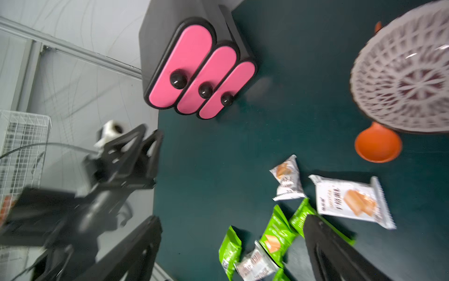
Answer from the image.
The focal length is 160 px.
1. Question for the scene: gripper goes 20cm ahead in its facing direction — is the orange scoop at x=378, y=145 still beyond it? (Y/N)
N
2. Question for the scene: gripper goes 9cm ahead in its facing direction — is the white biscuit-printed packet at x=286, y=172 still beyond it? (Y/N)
Y
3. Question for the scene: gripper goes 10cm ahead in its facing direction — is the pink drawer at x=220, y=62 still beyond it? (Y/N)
Y
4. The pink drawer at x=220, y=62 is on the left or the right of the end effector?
left
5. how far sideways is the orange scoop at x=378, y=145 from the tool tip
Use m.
0.193 to the right
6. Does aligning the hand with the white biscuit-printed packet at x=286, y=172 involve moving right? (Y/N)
Y
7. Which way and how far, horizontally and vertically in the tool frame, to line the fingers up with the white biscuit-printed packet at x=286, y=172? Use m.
0.093 to the right, 0.074 down
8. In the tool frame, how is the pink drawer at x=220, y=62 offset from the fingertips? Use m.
0.017 to the left, 0.072 up, 0.270 forward
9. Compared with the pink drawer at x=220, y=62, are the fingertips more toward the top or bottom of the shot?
bottom
